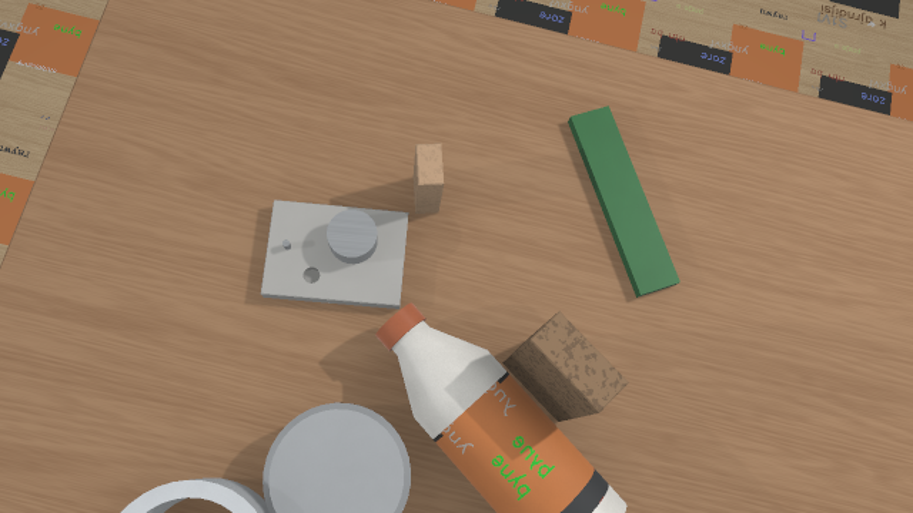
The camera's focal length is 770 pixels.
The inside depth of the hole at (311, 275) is 0.6 centimetres.
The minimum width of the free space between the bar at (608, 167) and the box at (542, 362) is 7.5 centimetres.
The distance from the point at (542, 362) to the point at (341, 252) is 14.9 centimetres.
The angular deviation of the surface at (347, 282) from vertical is 90°.
